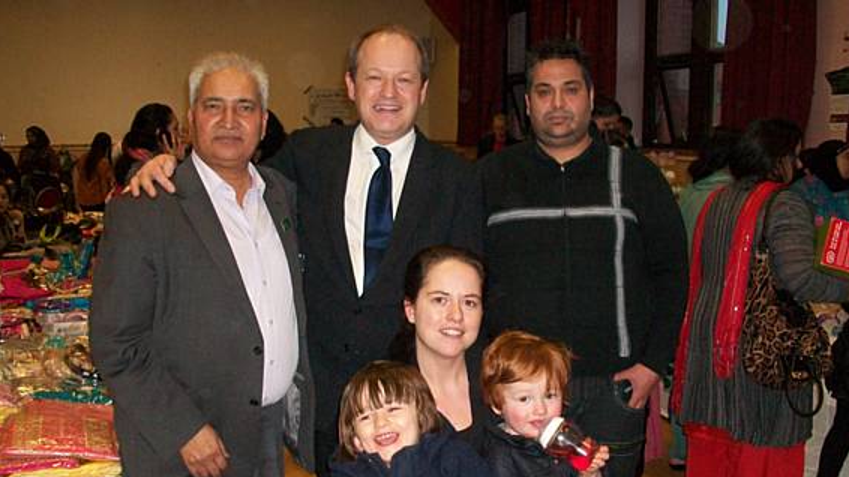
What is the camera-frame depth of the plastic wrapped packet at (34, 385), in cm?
266.4
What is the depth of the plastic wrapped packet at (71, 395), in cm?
252.5
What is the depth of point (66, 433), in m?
2.176
